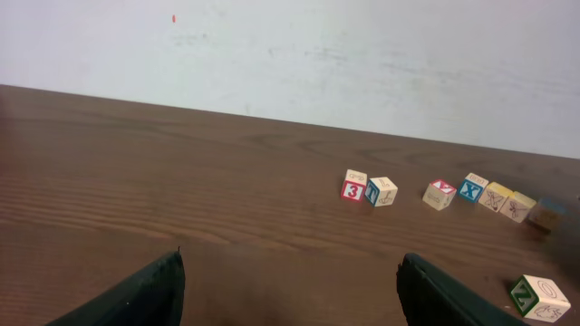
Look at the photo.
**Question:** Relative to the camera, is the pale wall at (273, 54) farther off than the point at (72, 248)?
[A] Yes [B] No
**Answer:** A

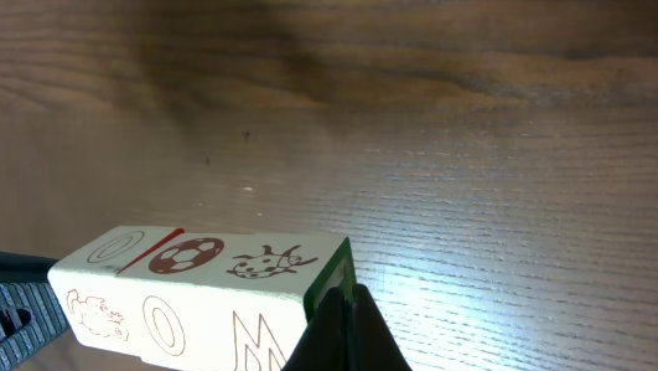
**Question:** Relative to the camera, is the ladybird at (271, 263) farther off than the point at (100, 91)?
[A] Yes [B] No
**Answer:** B

